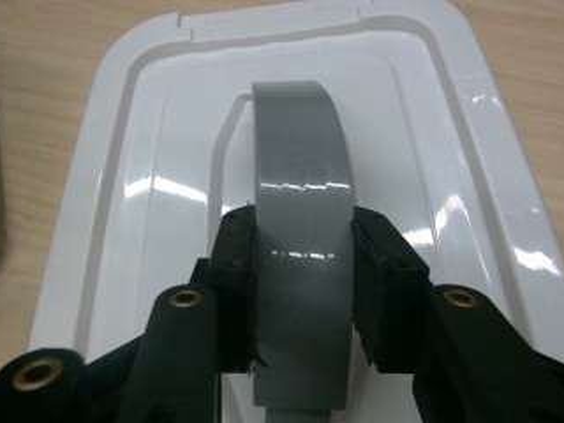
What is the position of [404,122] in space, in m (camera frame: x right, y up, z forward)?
(0.059, 0.043, 0.186)

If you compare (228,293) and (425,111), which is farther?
(425,111)

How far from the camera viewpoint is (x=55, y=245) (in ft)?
0.56

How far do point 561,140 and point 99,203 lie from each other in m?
0.22

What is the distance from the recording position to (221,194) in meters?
0.17

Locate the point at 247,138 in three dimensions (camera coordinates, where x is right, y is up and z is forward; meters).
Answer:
(-0.017, 0.035, 0.185)

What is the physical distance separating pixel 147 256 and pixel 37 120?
10.7cm

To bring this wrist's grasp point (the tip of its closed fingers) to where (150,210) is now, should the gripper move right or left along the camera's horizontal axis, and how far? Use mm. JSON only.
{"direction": "left", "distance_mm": 63}

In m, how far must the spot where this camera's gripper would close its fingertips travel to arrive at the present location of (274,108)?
0.04

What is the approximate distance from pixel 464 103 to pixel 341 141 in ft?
0.36

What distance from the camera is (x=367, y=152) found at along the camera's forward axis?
18.1 centimetres

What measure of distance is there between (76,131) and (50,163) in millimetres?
21

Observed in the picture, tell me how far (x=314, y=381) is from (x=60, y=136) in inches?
7.10

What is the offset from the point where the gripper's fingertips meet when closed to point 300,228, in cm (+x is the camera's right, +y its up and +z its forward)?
(0.0, 0.2, -1.9)

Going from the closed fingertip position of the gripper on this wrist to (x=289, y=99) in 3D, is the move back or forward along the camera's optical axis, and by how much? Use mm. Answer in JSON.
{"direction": "forward", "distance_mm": 20}

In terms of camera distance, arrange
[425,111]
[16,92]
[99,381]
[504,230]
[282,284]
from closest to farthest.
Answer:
[99,381] < [282,284] < [504,230] < [425,111] < [16,92]

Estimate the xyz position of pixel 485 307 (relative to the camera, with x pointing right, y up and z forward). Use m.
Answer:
(0.035, -0.017, 0.067)

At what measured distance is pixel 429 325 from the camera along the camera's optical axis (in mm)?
69

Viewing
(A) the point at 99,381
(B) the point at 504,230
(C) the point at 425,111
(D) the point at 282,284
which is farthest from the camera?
(C) the point at 425,111

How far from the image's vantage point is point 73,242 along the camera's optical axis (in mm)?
171

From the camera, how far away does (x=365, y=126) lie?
0.613ft

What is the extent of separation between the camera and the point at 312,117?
0.397 feet

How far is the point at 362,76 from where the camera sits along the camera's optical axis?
0.646 ft

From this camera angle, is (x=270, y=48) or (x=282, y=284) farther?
(x=270, y=48)

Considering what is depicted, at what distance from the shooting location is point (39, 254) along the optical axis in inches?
6.71
